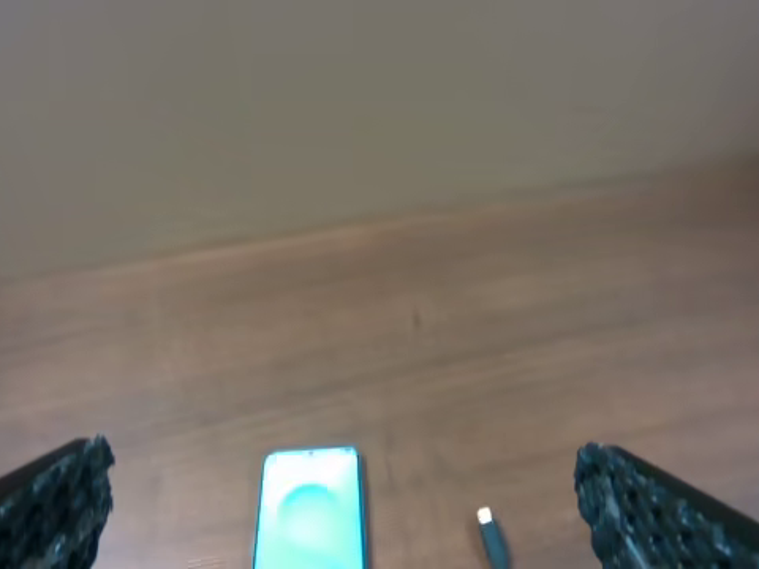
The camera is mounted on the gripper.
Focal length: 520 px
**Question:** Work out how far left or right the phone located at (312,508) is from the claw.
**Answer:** Relative to the jaws, the side-to-side position of the phone located at (312,508) is 0.03 metres left.

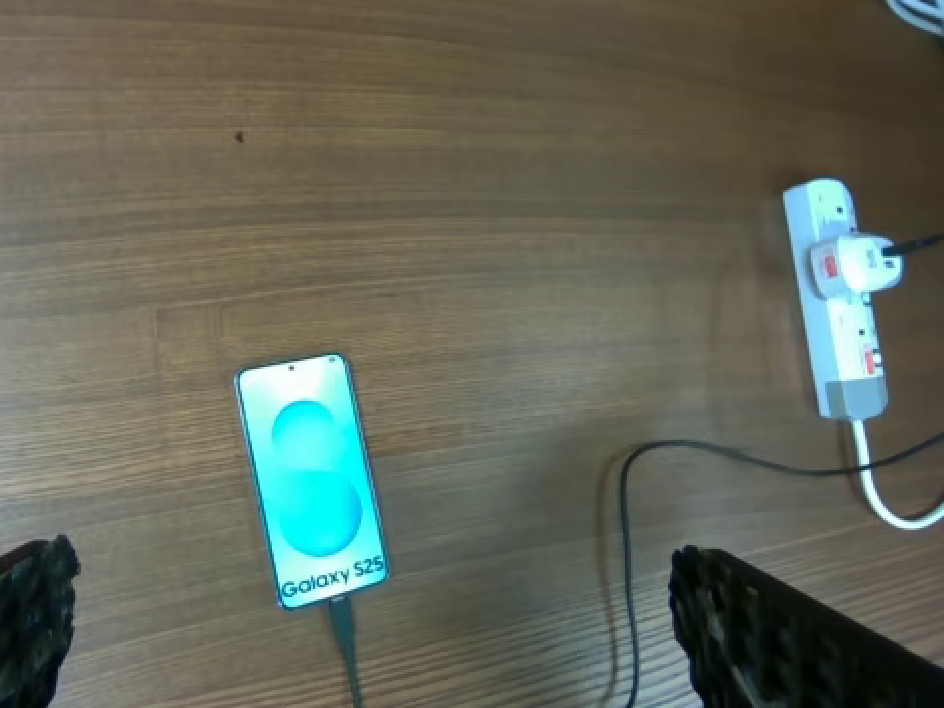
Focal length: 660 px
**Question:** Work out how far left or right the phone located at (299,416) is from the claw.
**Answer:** Relative to the jaws, the side-to-side position of the phone located at (299,416) is 0.05 metres left.

